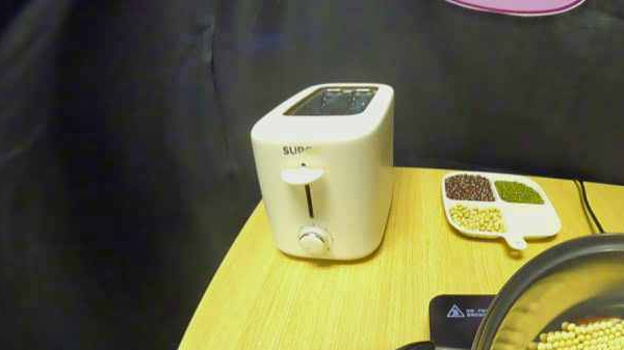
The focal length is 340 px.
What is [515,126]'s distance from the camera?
0.452 metres

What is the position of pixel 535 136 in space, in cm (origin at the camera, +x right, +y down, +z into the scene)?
(34.7, -8.5, 44.6)

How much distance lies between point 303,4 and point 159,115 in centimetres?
29.1

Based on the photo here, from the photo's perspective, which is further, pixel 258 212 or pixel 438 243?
pixel 258 212

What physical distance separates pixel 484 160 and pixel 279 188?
1.234ft

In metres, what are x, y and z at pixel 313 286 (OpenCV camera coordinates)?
(-0.003, 0.119, 0.305)

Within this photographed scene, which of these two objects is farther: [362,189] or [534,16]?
[534,16]

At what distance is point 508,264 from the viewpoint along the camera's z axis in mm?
292

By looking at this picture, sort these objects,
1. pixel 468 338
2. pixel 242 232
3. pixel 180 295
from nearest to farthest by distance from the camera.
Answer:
1. pixel 468 338
2. pixel 242 232
3. pixel 180 295

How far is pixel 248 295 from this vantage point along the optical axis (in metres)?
0.304

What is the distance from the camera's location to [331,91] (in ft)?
1.404

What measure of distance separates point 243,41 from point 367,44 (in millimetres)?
207

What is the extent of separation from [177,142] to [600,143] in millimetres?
725

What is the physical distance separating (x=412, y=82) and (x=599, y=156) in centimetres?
35.6

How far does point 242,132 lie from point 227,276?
1.166ft

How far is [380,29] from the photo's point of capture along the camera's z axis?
44.6 cm

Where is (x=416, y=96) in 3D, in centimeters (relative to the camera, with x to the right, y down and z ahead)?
(15.1, -14.2, 48.5)

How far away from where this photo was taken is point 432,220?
14.86 inches

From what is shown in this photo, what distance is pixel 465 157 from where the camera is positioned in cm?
51.1

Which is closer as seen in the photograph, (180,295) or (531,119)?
(531,119)

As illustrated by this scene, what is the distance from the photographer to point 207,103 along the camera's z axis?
0.569m

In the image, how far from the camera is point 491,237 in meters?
0.325

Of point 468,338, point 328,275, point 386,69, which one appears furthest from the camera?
point 386,69
